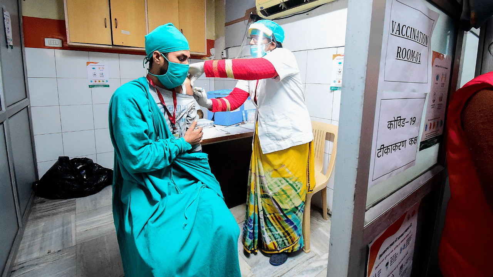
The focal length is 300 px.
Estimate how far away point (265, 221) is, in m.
2.219
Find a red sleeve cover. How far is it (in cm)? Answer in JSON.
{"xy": [240, 68], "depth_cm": 173.6}
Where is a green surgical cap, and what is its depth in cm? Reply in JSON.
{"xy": [165, 40], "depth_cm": 153.3}
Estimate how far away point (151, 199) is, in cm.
151.4
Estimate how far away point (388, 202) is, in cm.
99.9
